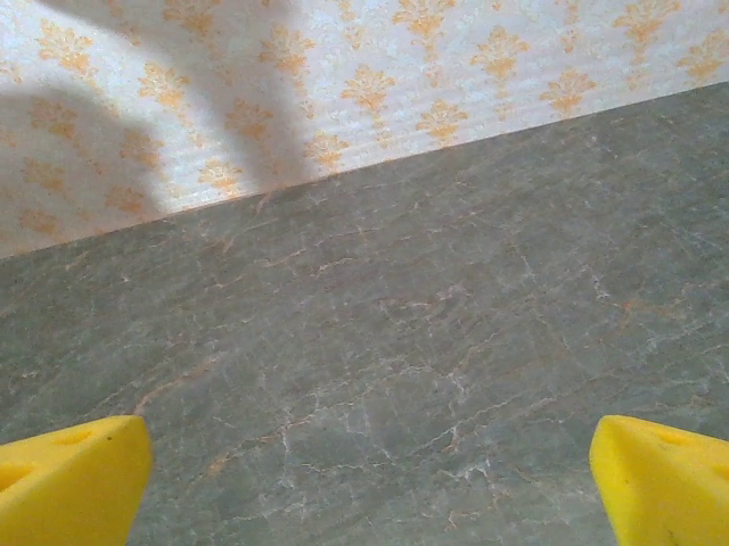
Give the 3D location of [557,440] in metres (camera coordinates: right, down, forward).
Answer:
(0.132, 0.120, 0.310)

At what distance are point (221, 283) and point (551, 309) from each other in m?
0.343

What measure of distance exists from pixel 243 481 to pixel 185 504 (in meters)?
0.050

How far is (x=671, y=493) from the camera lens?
71 mm

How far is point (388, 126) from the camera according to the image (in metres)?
0.525

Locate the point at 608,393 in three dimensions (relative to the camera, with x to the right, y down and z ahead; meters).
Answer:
(0.174, 0.090, 0.321)

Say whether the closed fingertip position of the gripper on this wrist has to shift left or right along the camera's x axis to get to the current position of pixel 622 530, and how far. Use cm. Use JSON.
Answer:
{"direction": "right", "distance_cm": 4.8}

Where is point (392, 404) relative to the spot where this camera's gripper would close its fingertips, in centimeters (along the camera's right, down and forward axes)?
(1.8, 7.4, 26.5)

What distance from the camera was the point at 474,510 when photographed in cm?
29.7

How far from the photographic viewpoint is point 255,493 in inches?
13.45

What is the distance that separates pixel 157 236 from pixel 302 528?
0.423m

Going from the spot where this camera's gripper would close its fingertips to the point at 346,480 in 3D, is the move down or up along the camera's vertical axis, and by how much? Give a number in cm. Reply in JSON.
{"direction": "down", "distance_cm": 12.2}

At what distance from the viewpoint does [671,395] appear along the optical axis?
12.16 inches

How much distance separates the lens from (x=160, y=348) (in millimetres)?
460

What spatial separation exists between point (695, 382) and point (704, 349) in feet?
0.094

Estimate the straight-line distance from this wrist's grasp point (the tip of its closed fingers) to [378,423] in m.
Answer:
0.272

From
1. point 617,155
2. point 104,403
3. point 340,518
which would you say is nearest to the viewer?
point 340,518

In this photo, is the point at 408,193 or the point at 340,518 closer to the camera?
the point at 340,518

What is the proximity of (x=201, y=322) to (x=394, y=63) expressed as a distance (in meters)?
0.342

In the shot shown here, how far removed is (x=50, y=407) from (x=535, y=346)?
1.555 ft

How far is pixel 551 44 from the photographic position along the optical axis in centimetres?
45.8

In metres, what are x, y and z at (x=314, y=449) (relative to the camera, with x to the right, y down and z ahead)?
(-0.043, 0.143, 0.351)

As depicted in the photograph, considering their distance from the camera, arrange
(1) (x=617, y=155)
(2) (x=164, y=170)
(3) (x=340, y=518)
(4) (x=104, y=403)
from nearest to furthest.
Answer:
(3) (x=340, y=518) → (4) (x=104, y=403) → (1) (x=617, y=155) → (2) (x=164, y=170)

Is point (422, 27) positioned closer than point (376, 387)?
No

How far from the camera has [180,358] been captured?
1.460 ft

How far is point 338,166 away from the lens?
1.851ft

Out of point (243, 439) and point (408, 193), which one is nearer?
point (243, 439)
